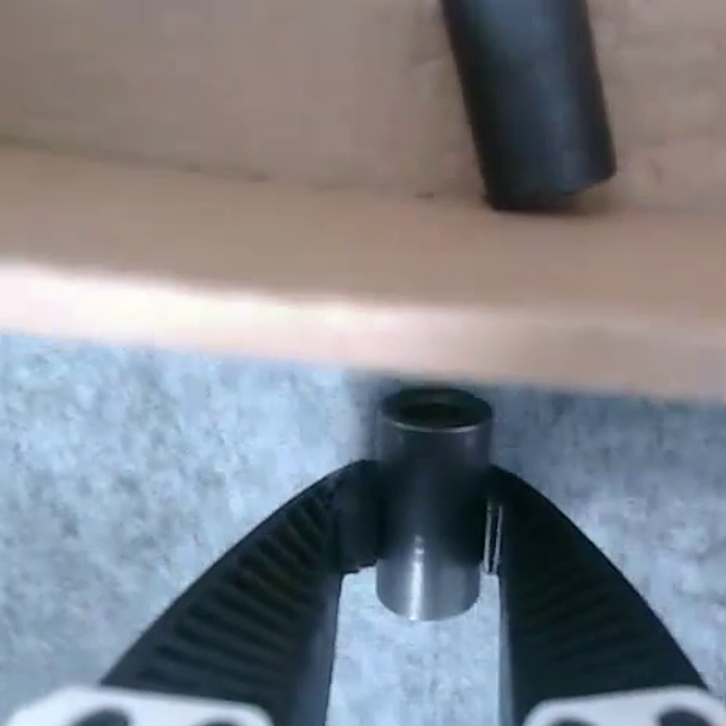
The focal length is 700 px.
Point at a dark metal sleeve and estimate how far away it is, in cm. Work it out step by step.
Location: (527, 62)
Opposite edges: (467, 109), (600, 84)
Size in pixels = √((600 - 467)² + (109 - 84)²) = 135 px
Actual size ≈ 1.7 cm
Distance from the camera = focal length · actual size / size in pixels = 700 · 1.7 / 135 = 8.8 cm
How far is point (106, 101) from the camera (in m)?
0.104
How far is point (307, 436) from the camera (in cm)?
12.1
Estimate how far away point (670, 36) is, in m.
0.097
